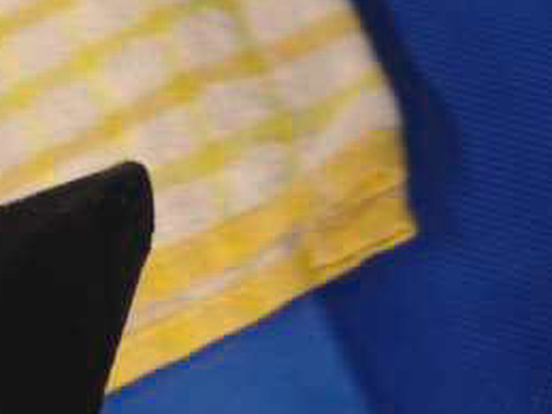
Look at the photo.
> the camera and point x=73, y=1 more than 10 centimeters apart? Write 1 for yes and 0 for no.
1
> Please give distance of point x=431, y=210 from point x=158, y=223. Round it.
5 centimeters
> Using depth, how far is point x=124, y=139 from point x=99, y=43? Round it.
2 centimeters
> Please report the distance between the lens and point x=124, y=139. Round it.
25 centimeters
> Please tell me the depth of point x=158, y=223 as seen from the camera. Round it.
24 centimeters
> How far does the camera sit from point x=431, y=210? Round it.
24 centimeters
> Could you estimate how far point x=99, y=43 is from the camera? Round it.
25 centimeters
